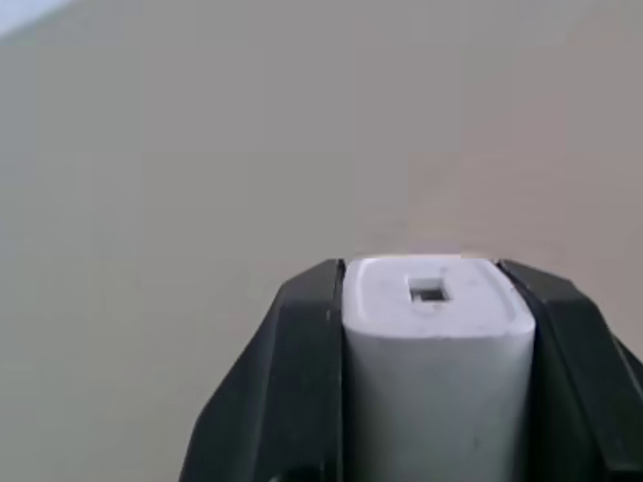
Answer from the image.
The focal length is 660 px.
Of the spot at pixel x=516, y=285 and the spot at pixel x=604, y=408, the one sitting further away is the spot at pixel x=516, y=285.
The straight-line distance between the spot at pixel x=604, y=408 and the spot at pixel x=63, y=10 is 58.7 cm.
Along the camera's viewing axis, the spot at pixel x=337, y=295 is 7.8 cm out.
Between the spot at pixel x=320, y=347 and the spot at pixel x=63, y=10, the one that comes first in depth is the spot at pixel x=320, y=347.
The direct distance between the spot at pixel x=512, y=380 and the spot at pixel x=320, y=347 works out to 2.1 cm.
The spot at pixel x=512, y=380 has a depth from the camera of 6.9 cm.
